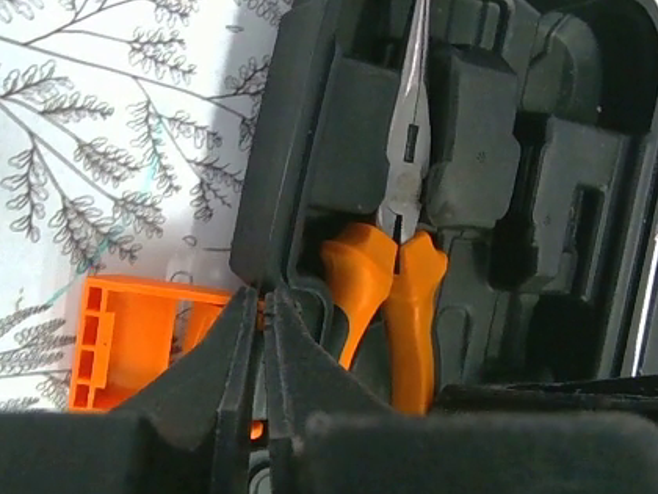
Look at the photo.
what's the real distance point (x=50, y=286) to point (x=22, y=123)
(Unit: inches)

I get 1.6 inches.

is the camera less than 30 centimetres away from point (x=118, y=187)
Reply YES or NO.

YES

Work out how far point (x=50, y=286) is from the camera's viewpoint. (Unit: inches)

Around 6.0 inches.

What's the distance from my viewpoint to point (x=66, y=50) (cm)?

14.3 centimetres.

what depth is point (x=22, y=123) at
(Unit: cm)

14.0 centimetres or so.

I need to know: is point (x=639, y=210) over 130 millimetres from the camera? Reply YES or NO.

YES

